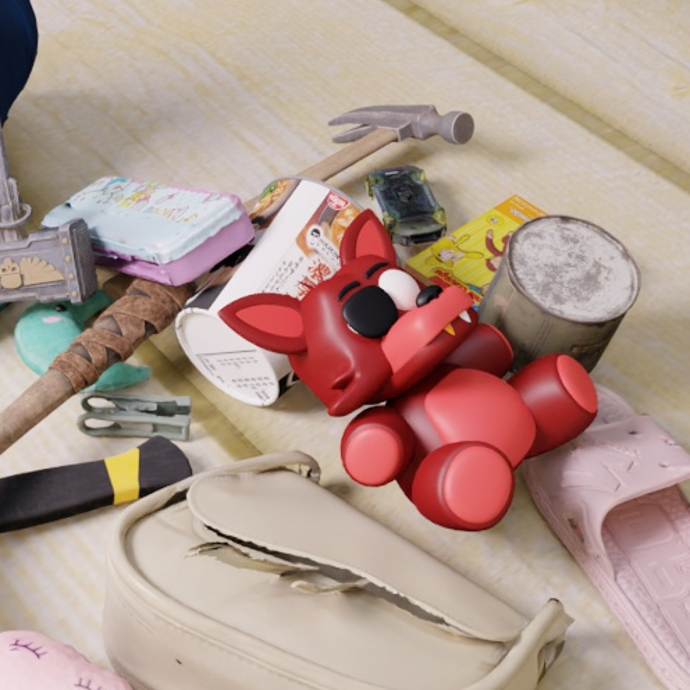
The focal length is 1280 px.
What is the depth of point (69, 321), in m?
0.877
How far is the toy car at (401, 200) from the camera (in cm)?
100.7
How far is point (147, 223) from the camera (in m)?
0.887
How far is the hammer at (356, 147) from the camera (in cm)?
99.9
